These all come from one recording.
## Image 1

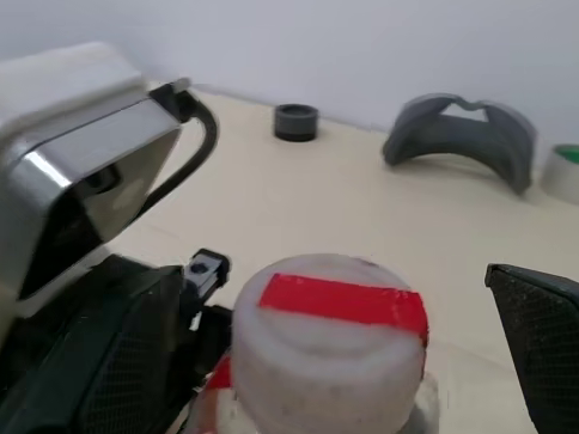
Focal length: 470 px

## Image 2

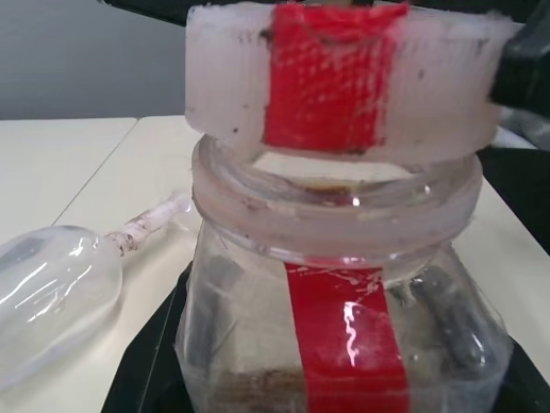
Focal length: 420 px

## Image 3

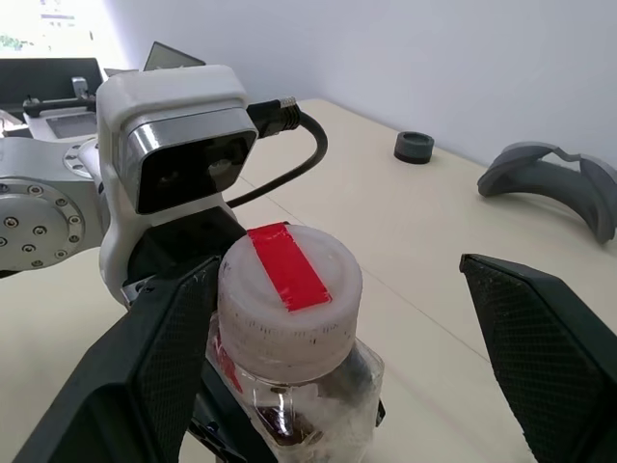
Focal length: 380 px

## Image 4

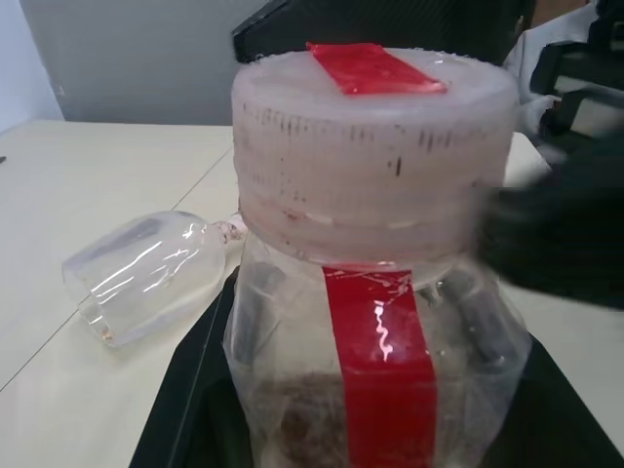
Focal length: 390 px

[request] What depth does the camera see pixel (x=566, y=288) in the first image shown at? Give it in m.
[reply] Looks like 0.077 meters.
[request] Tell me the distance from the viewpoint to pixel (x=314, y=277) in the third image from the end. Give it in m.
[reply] The camera is 0.062 meters from pixel (x=314, y=277) in the third image from the end.
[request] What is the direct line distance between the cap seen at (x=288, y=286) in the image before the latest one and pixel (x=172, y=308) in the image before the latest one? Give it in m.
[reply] Straight line: 0.035 meters.
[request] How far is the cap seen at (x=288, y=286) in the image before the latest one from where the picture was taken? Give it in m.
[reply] Estimated at 0.099 meters.
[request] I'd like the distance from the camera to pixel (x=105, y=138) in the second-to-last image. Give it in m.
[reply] Approximately 0.119 meters.
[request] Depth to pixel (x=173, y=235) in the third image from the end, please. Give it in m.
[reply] Around 0.325 meters.
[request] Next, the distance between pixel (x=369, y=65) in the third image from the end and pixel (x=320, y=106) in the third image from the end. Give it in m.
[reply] The distance is about 0.009 meters.
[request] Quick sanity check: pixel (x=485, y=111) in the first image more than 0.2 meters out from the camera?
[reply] Yes
